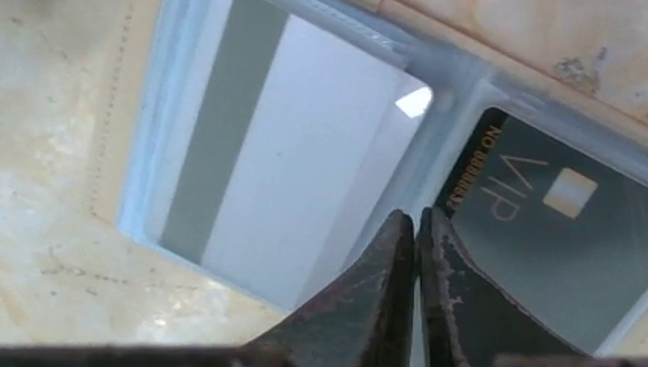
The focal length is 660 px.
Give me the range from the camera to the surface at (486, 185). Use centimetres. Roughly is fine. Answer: Roughly 15 cm.
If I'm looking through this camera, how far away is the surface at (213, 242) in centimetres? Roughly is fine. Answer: Estimated at 19 cm.
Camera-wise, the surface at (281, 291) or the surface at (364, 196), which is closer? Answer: The surface at (364, 196), by the look of it.
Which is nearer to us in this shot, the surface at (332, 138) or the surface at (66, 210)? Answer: The surface at (332, 138) is closer.
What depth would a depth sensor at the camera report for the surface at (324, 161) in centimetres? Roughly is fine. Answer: Looks like 17 cm.
